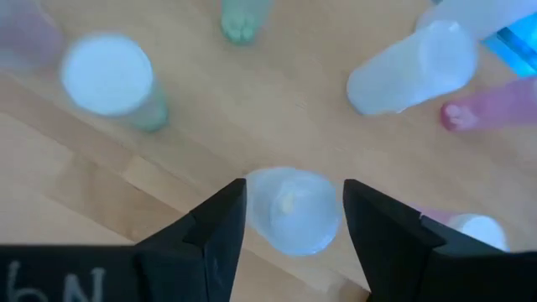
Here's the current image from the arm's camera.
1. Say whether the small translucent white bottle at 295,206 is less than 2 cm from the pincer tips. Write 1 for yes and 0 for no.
1
